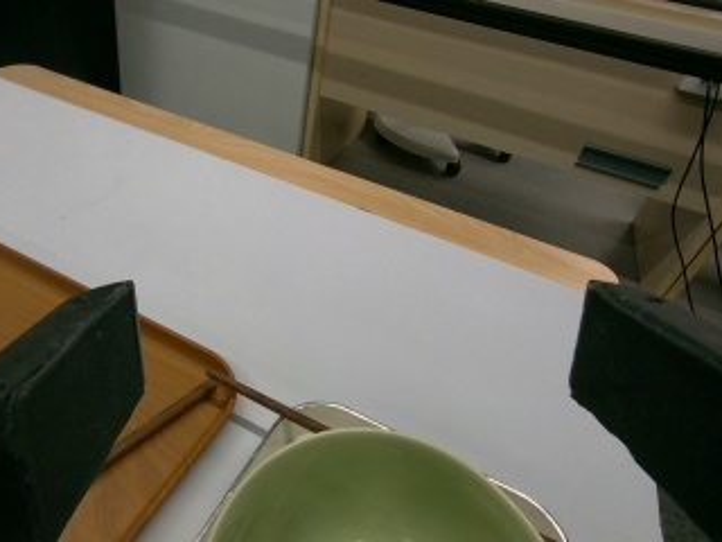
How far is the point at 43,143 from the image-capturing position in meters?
0.45

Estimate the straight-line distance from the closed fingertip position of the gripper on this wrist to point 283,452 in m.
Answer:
0.10

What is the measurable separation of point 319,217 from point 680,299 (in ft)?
4.54

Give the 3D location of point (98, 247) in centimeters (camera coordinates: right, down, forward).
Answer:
(-19.5, -1.8, 34.6)

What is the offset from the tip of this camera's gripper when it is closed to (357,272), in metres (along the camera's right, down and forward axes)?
(-0.001, -0.006, 0.271)

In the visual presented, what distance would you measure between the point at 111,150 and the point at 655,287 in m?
1.51

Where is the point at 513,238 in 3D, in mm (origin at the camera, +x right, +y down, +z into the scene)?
(151, -33, 507)

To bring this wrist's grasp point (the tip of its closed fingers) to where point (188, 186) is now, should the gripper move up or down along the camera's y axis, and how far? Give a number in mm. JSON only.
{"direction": "up", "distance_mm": 84}

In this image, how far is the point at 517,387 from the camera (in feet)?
1.06

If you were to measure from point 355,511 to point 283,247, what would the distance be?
227 mm

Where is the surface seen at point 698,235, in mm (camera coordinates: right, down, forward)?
(864, -90, 1343)

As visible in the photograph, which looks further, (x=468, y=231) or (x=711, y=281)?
(x=711, y=281)

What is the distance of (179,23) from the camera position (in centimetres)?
151.1

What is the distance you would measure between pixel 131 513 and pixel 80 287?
0.15 meters

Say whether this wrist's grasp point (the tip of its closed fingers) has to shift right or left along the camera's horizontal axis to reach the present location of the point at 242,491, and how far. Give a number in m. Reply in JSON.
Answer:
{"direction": "left", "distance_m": 0.039}

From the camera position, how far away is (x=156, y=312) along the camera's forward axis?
12.14 inches

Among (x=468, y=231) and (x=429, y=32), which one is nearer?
(x=468, y=231)

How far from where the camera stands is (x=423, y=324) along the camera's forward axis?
1.151 feet

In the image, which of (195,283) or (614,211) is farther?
(614,211)

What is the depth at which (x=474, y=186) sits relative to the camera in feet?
6.30

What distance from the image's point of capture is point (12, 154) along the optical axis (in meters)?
0.42

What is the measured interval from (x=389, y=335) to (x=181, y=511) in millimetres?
170

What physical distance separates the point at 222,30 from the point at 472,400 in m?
1.52

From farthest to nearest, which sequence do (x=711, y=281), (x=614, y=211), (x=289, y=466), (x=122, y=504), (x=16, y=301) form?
1. (x=614, y=211)
2. (x=711, y=281)
3. (x=16, y=301)
4. (x=122, y=504)
5. (x=289, y=466)

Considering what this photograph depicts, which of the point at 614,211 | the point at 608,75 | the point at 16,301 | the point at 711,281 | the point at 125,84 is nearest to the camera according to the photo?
the point at 16,301

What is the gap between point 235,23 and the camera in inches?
57.23

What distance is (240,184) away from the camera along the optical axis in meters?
0.46
